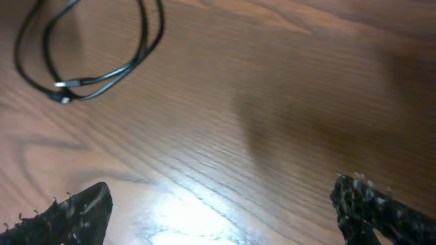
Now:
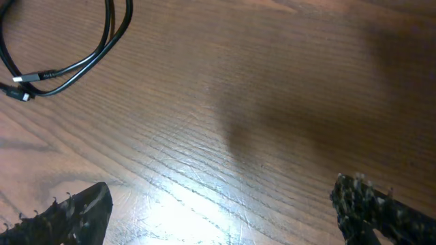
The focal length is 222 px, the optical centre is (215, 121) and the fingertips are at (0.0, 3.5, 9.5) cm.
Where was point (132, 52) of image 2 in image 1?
[162, 64]
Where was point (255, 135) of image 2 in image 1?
[272, 142]
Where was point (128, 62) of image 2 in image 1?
[158, 73]
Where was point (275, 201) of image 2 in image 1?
[290, 202]
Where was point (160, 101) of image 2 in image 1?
[186, 108]
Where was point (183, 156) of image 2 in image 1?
[206, 159]
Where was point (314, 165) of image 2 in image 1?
[327, 171]
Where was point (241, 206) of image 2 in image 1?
[258, 206]
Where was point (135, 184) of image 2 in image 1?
[160, 183]
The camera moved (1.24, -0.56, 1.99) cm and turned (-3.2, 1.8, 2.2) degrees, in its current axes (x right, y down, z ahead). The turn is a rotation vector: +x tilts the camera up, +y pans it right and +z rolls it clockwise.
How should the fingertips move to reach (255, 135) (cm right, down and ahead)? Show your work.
Same point in image 1: (272, 142)
Lens distortion: small
Without the rotation = (272, 142) rotated by (3.2, -1.8, -2.2) degrees = (265, 127)
Parallax in x = 265 - 255 = 10 px
Pixels from centre = 265 - 215 = 50 px
Depth = (focal length * move right - pixels from centre * move ahead) / parallax = (222 * 1.24 - 50 * 1.99) / 10 = (275.28 - 99.5) / 10 = 175.78 / 10 = 17.6 cm
Right of the camera = (x - centre x) * depth / focal length = (255 - 215) * 17.6 / 222 = 3.2 cm
Down from the camera = (y - centre y) * depth / focal length = (135 - 121) * 17.6 / 222 = 1.1 cm
Offset = (right, down, depth) - fingertips = (3.2, 1.1, 17.6) - (0.0, 3.5, 9.5) = (3.2, -2.4, 8.1) cm
Between the fingers? no
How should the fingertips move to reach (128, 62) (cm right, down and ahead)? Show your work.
Same point in image 1: (158, 73)
Lens distortion: small
Without the rotation = (158, 73) rotated by (3.2, -1.8, -2.2) degrees = (148, 62)
Parallax in x = 148 - 128 = 20 px
Pixels from centre = 148 - 215 = -67 px
Depth = (focal length * move right - pixels from centre * move ahead) / parallax = (222 * 1.24 - (-67) * 1.99) / 20 = (275.28 - (-133.33)) / 20 = 408.61 / 20 = 20.4 cm
Right of the camera = (x - centre x) * depth / focal length = (128 - 215) * 20.4 / 222 = -8.0 cm
Down from the camera = (y - centre y) * depth / focal length = (62 - 121) * 20.4 / 222 = -5.4 cm
Offset = (right, down, depth) - fingertips = (-8.0, -5.4, 20.4) - (0.0, 3.5, 9.5) = (-8.0, -8.9, 10.9) cm
Between the fingers? no
